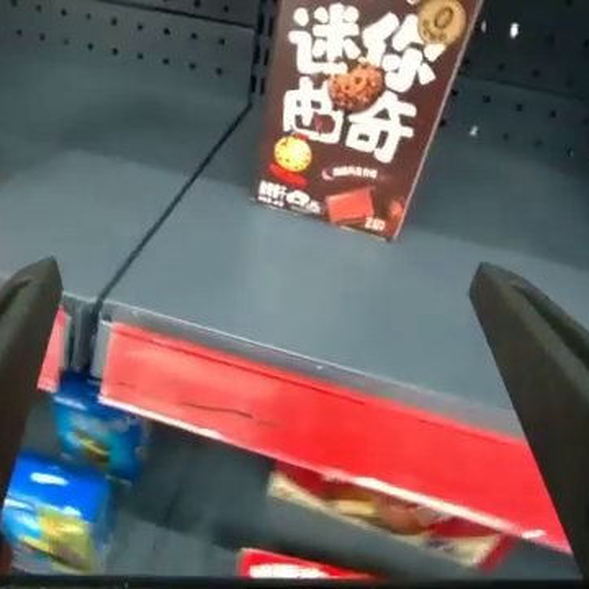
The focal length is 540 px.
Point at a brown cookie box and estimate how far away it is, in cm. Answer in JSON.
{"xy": [367, 51], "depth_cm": 25.0}
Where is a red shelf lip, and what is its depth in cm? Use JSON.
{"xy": [367, 440], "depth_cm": 23.2}
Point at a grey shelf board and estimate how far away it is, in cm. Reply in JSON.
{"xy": [308, 296], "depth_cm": 26.8}
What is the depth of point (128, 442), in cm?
57.7
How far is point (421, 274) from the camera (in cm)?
29.4
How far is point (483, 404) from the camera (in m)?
0.23
